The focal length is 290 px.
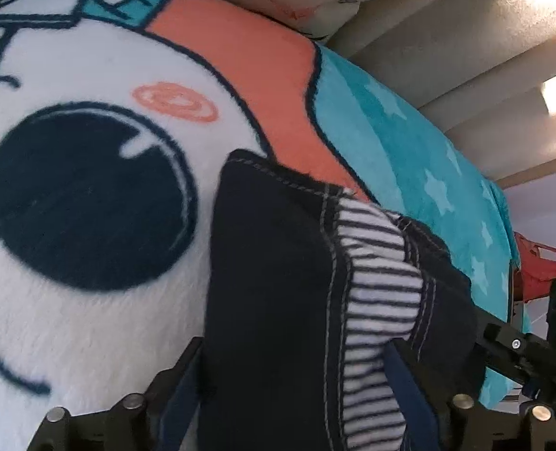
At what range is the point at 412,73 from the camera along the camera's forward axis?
297mm

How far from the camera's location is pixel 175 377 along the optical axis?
0.081 m

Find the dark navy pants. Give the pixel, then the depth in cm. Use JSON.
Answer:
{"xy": [273, 325], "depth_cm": 10.4}

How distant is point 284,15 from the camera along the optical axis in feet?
0.691

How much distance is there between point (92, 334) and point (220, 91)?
0.468ft

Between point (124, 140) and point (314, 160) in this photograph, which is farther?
point (314, 160)

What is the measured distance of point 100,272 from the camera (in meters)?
0.100

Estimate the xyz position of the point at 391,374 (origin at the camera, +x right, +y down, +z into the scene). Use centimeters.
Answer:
(4.3, 5.6, 9.4)

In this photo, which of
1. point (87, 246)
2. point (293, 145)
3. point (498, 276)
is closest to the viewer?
point (87, 246)

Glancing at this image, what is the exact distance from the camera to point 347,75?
0.797ft

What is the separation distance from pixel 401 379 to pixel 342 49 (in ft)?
1.053

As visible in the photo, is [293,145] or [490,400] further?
[490,400]

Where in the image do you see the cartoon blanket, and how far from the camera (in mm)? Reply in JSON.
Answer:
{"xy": [64, 278], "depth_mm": 91}

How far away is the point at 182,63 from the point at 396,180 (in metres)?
0.190

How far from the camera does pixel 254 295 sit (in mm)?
109

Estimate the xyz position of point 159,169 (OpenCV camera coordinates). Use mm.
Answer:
(-55, -27, 127)

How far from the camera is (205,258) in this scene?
0.415 ft

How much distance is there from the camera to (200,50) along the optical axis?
16.0 centimetres

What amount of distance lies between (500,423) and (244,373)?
3.60 inches
